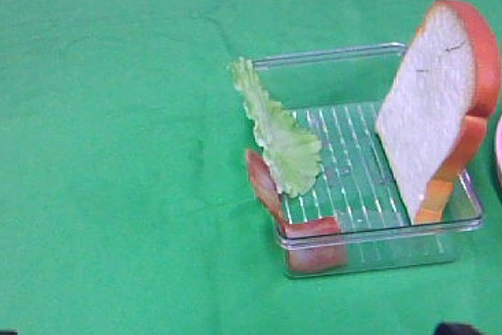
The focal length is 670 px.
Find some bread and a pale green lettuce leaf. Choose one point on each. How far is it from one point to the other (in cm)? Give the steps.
Bread: pixel (432, 120), depth ≈ 45.4 cm
Pale green lettuce leaf: pixel (291, 147), depth ≈ 53.7 cm
Gap in the image plane ≈ 8.7 cm
Depth gap = 53.7 - 45.4 = 8.3 cm
Distance = √(gap in the image plane² + depth gap²) = √(8.7² + 8.3²) = 12.0 cm
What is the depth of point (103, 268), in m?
0.481
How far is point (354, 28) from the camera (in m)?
0.650
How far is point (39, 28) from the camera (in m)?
0.680
